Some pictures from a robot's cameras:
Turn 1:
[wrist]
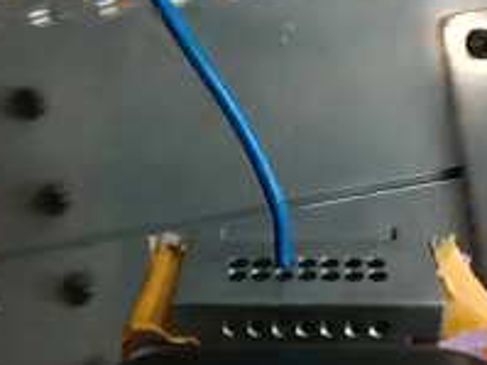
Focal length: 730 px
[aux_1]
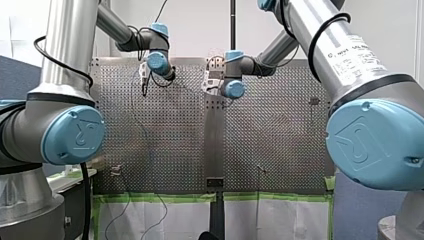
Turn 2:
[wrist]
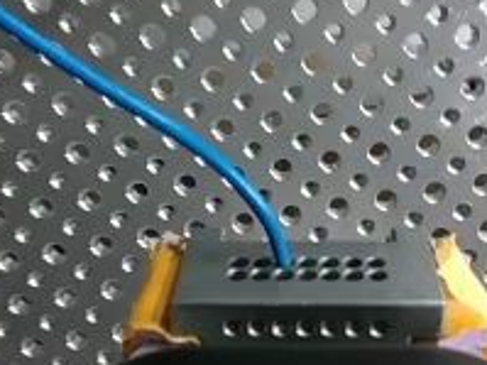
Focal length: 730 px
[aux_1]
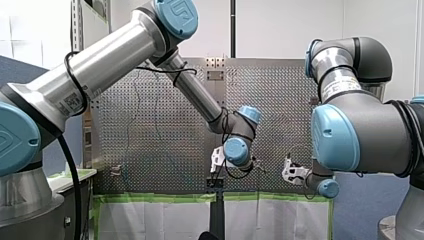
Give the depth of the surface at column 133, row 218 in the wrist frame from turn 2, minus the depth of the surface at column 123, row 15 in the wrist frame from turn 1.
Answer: 9 cm
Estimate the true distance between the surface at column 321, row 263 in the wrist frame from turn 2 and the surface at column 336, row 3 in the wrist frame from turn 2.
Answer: 18 cm
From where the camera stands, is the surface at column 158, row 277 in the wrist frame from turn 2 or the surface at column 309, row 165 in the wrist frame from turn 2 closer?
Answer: The surface at column 158, row 277 in the wrist frame from turn 2
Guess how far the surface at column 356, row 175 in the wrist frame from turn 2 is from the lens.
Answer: 30 cm
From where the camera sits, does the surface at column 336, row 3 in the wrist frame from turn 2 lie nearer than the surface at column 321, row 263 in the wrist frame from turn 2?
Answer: No
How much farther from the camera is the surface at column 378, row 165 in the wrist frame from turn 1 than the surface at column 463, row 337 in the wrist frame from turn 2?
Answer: 12 cm
